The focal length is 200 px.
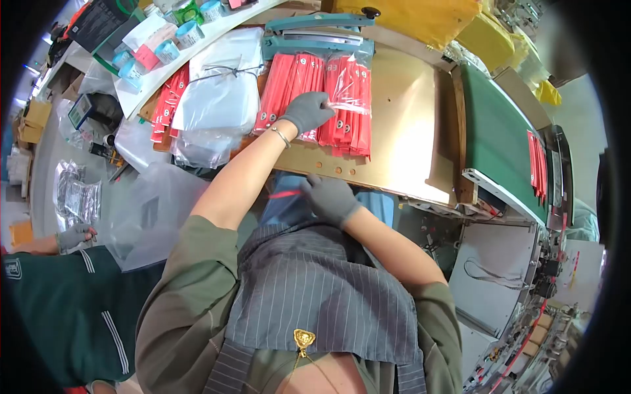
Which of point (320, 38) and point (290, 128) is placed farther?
point (320, 38)

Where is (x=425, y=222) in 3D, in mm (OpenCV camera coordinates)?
(683, 132, 1000)

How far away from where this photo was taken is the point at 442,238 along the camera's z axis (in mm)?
1009

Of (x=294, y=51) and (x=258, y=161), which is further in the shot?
(x=294, y=51)

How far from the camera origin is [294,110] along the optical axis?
351 millimetres

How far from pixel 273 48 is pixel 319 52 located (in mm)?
128

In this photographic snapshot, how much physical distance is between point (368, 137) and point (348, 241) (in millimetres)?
234

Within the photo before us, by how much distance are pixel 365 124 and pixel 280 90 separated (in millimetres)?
215

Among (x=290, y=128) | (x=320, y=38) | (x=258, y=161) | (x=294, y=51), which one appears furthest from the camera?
(x=294, y=51)

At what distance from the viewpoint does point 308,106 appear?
350mm

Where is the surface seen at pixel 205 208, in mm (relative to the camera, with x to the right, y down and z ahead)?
(-137, 14, 253)

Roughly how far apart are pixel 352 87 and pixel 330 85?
0.052 metres

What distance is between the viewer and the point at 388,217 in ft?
1.623

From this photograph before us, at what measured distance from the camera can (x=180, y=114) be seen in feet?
1.254

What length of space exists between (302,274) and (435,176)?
45.5 centimetres

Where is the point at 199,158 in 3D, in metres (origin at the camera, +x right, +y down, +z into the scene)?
(-0.266, -0.101, 0.449)

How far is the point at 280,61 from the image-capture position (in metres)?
0.428

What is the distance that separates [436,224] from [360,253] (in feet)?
3.138

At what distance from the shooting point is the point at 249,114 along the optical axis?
15.99 inches

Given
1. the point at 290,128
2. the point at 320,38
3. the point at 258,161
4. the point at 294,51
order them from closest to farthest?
the point at 258,161, the point at 290,128, the point at 320,38, the point at 294,51

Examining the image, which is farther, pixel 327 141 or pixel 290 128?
pixel 327 141

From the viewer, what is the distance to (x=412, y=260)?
0.298 metres

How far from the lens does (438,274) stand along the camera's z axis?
286 mm
